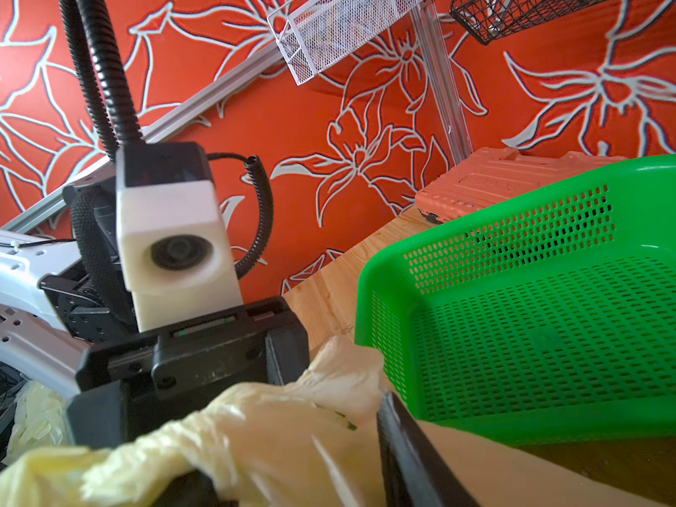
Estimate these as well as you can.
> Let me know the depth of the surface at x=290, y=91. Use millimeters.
594 mm from the camera.
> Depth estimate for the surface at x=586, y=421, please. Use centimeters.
It's 20.1 cm away.
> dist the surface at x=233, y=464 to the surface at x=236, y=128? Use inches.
Approximately 24.7 in.
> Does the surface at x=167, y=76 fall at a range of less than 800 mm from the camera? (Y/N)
Y
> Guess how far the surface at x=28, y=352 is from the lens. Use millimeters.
Looks like 281 mm.
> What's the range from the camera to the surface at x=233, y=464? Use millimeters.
Somewhere near 64 mm.
